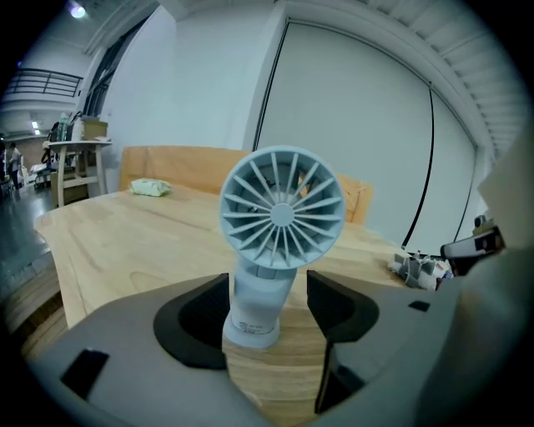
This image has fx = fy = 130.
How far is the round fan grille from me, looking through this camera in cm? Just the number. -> 6.3
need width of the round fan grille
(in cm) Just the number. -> 6.4
